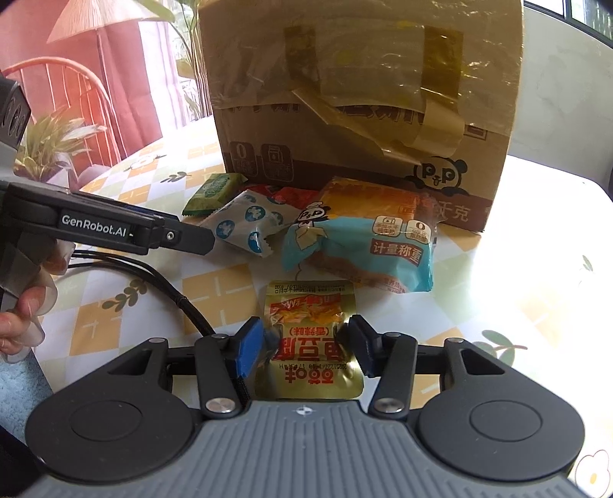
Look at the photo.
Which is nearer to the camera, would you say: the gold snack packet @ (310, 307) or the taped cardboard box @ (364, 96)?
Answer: gold snack packet
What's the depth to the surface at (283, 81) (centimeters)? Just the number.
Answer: 21.2
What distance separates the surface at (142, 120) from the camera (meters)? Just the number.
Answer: 0.522
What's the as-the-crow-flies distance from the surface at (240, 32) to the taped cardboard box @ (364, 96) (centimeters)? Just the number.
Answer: 12.9
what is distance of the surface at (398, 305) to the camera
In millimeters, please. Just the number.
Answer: 178
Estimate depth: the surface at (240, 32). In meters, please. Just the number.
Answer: 0.194
